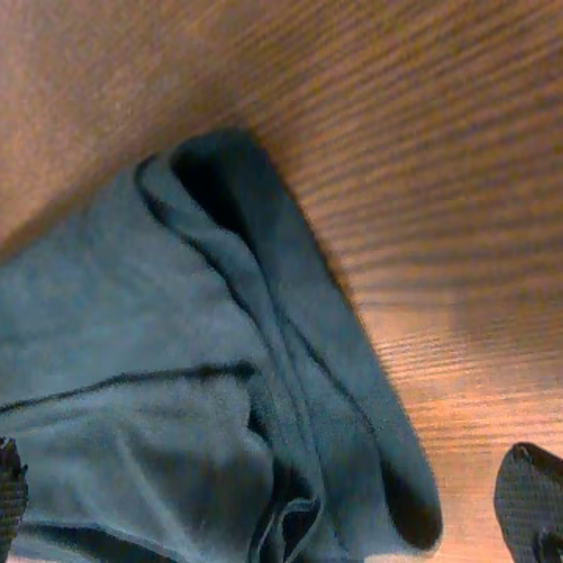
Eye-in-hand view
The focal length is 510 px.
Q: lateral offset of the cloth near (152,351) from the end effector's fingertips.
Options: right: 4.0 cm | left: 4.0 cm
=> left: 4.0 cm
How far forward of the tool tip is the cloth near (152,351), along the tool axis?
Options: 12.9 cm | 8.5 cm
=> 8.5 cm
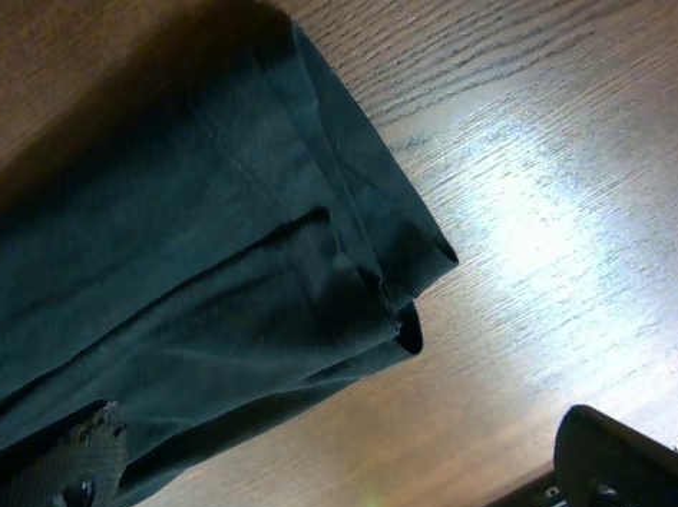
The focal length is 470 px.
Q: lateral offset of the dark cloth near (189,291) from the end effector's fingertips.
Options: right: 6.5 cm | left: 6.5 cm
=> left: 6.5 cm
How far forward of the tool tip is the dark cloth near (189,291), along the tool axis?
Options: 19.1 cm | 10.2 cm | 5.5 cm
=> 10.2 cm
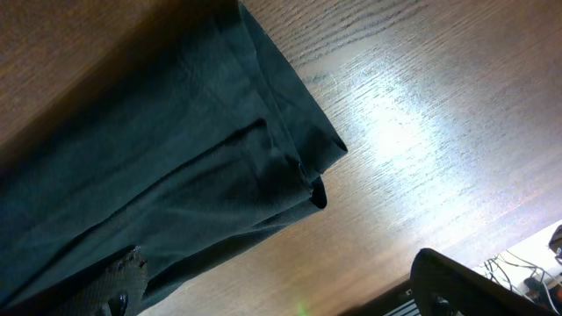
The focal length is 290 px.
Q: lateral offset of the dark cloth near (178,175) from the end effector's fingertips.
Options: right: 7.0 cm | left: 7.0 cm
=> left: 7.0 cm
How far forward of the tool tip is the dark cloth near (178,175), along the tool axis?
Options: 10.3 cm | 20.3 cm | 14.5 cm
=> 10.3 cm
